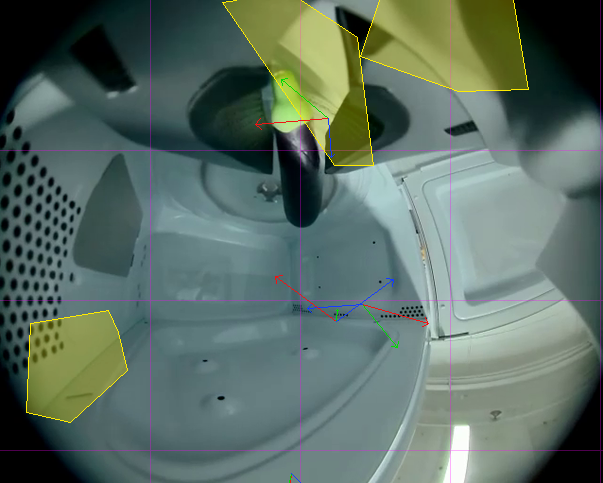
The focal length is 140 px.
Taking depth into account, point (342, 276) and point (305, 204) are 18 cm apart.
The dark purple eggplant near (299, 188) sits 11 cm from the camera.
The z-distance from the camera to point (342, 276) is 25 cm.
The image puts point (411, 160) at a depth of 17 cm.
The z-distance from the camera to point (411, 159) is 17 cm.
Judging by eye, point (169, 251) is 19 cm from the camera.
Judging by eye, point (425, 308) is 13 cm from the camera.
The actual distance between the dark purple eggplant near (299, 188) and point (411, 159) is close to 20 cm.
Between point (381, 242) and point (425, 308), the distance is 11 cm.
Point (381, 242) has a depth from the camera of 20 cm.
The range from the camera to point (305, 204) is 12 cm.
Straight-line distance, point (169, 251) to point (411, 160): 42 cm.
